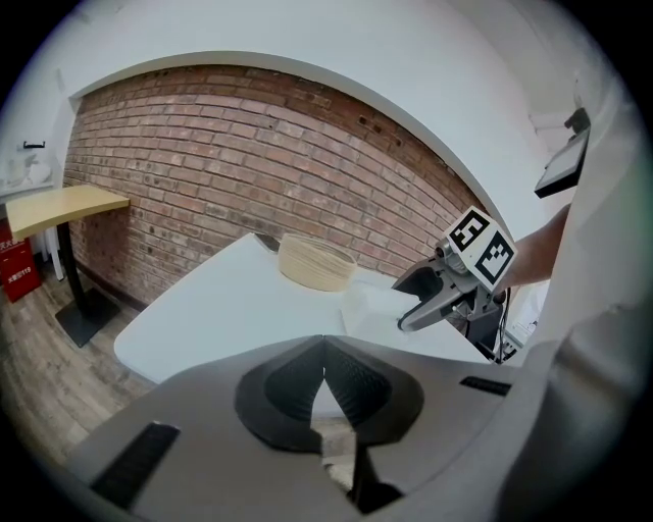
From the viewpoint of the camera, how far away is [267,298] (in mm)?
275

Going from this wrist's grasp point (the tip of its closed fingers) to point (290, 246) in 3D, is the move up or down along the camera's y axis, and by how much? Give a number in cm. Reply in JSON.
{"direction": "up", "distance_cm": 9.0}

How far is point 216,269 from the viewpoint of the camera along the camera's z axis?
0.941ft

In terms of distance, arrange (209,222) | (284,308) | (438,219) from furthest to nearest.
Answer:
1. (438,219)
2. (209,222)
3. (284,308)

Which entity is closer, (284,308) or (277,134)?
(284,308)

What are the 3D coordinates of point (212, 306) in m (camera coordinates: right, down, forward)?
(-0.172, 0.069, 0.200)

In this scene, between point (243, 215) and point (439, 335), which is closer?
point (439, 335)

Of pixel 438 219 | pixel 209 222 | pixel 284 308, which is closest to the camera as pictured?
pixel 284 308

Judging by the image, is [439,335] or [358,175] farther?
[358,175]

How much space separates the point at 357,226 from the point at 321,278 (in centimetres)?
41.9

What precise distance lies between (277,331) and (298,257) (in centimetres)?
18.6

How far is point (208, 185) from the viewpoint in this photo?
52.3 centimetres

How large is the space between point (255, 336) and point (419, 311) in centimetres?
22.3

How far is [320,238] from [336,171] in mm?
297

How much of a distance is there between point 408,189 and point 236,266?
800 millimetres

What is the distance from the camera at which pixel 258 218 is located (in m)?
0.612

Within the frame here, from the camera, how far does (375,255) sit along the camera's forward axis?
30.12 inches

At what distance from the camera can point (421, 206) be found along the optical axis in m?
0.714

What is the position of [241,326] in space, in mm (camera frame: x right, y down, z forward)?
(-118, 92, 191)

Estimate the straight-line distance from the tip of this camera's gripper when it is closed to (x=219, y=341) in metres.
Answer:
0.153

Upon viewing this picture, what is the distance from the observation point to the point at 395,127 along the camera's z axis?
0.555 m

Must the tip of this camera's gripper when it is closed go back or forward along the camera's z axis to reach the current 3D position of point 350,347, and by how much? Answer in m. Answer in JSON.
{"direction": "back", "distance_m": 0.031}

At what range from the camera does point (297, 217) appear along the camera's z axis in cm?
63.9

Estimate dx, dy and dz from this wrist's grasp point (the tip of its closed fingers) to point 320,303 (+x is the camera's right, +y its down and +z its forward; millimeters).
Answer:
(-19, 38, 218)

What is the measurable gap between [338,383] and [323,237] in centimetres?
63.9

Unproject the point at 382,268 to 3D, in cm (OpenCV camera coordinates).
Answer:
(30.3, 3.9, 79.9)

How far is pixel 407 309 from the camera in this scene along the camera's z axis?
0.198 meters
